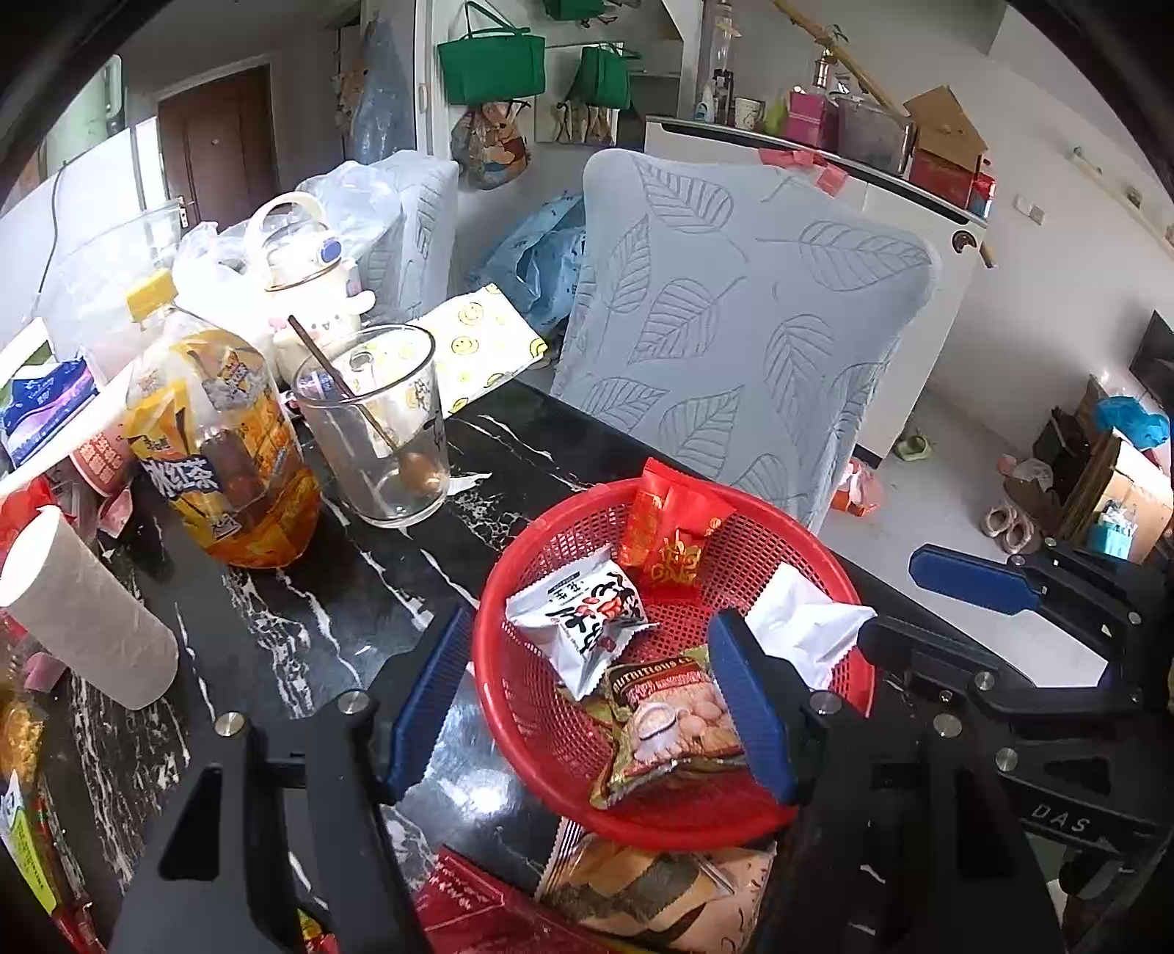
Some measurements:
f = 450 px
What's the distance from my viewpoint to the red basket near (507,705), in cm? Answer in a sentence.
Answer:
In this image, the depth of the red basket near (507,705) is roughly 15.6 cm.
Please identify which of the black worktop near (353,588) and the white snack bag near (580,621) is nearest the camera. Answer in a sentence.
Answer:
In the comparison between the black worktop near (353,588) and the white snack bag near (580,621), the closer to the camera is the white snack bag.
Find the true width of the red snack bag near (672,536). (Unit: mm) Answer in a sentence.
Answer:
To fit around the red snack bag near (672,536), the fingers should spread 43 mm.
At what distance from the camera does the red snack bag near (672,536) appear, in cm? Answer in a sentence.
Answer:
The z-distance from the camera to the red snack bag near (672,536) is 22.1 cm.
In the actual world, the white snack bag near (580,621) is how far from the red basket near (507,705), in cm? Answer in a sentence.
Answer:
The white snack bag near (580,621) and the red basket near (507,705) sit about 5.1 cm from each other.
